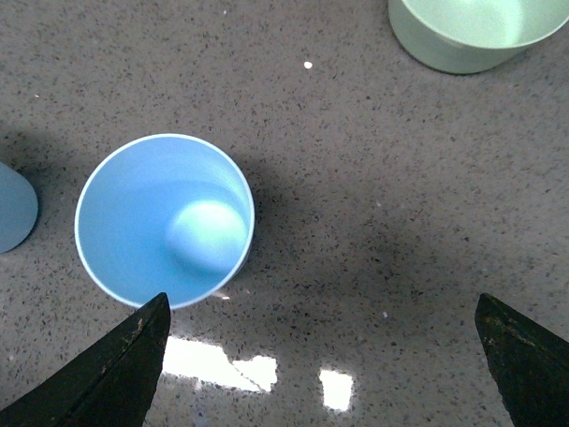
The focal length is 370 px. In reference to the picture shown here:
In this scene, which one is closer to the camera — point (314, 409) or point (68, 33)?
point (314, 409)

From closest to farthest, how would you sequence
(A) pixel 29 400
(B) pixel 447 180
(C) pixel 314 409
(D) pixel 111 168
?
1. (A) pixel 29 400
2. (D) pixel 111 168
3. (C) pixel 314 409
4. (B) pixel 447 180

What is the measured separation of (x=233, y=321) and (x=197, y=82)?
16.3cm

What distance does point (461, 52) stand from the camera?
228 millimetres

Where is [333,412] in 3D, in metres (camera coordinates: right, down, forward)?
(0.029, 0.116, 0.213)

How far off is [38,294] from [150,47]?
18.3 centimetres

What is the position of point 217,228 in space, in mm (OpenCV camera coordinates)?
(-42, 9, 237)

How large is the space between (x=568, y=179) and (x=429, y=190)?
0.09m

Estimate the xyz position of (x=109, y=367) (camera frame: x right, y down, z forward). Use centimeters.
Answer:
(-3.3, 2.9, 7.0)

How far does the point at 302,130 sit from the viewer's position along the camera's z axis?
0.25 metres

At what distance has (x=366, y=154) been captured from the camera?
0.25 metres

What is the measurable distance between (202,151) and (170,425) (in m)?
0.16

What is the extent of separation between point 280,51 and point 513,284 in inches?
8.61

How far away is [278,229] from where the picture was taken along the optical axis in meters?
0.24

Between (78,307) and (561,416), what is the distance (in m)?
0.24

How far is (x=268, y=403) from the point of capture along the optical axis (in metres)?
0.21

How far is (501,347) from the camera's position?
0.09m

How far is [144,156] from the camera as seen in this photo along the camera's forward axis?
6.93 inches

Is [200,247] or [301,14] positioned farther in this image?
[301,14]

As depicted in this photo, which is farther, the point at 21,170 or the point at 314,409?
the point at 21,170

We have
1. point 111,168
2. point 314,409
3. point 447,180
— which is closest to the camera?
point 111,168

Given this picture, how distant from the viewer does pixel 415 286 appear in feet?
0.75

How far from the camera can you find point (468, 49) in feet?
0.73
